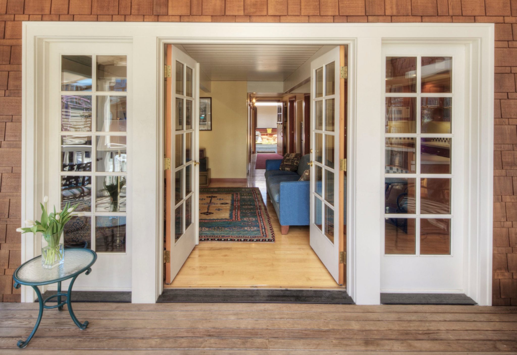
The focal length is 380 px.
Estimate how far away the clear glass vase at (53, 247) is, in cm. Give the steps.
Edges: (52, 234), (52, 268)
Actual size ≈ 20.4 cm
Size in pixels = 268 - 234 = 34 px
Distance = focal length × actual size / size in pixels = 380 × 20.4 / 34 = 228.0 cm
